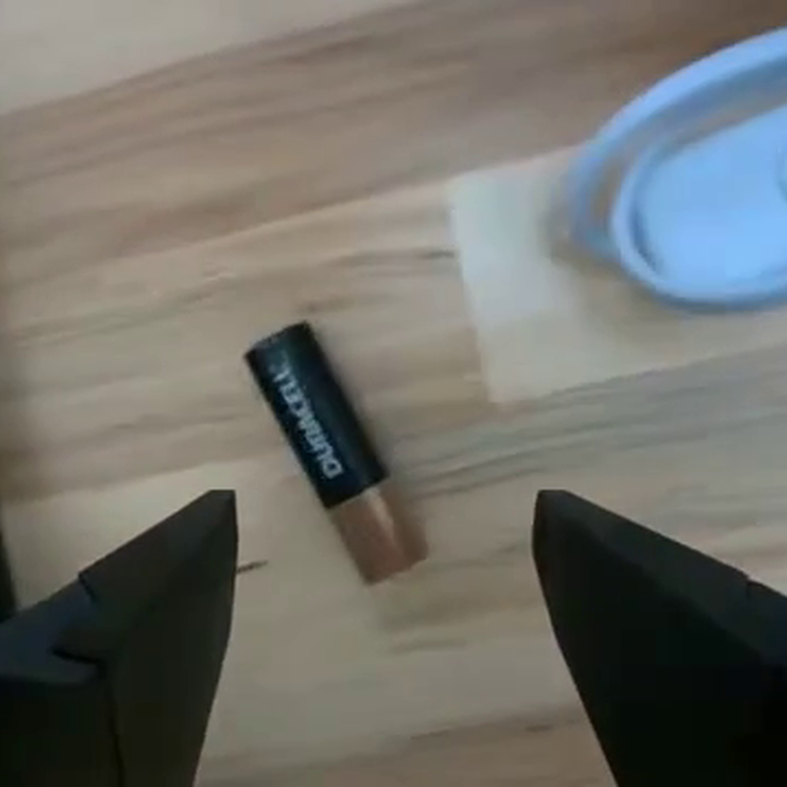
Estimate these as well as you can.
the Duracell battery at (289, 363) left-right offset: Left 0.015 meters
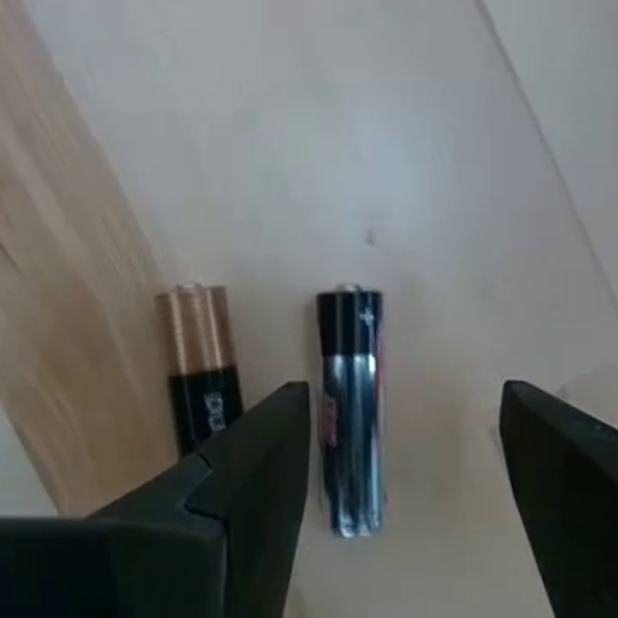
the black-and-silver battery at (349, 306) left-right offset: Left 0.011 meters
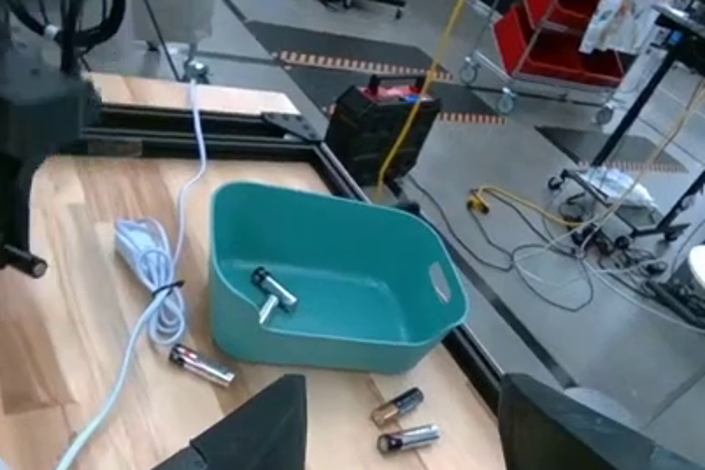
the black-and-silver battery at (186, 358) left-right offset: Left 0.129 meters
